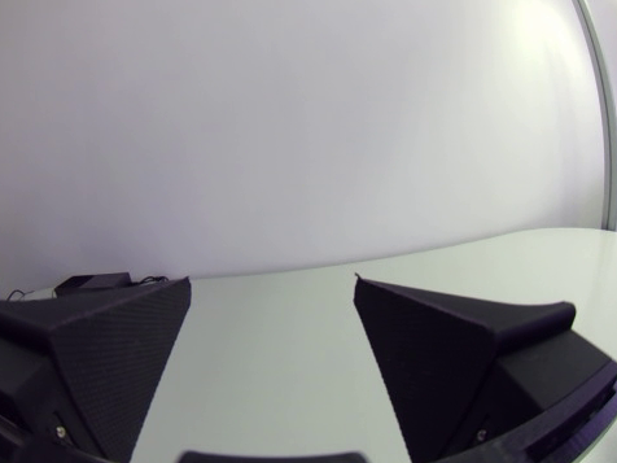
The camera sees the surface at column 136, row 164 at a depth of 0.71 meters.
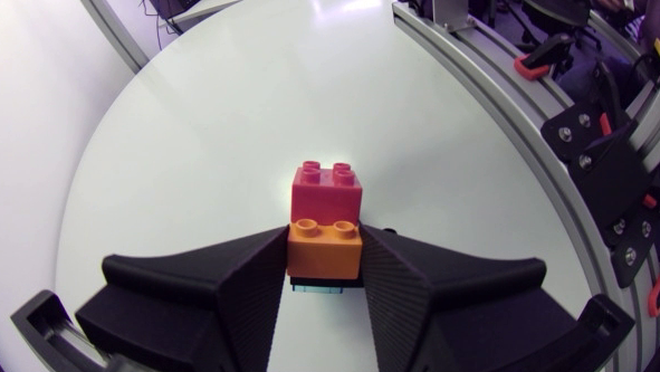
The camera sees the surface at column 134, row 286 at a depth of 0.04 meters.
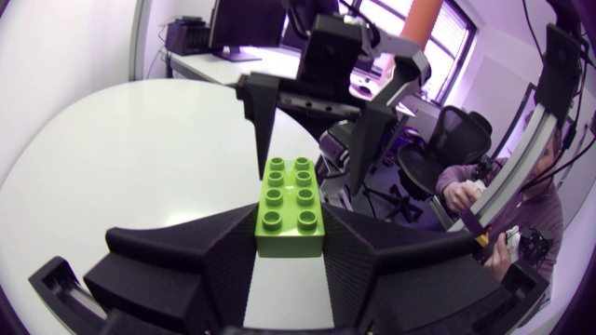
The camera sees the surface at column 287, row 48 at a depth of 2.04 meters.
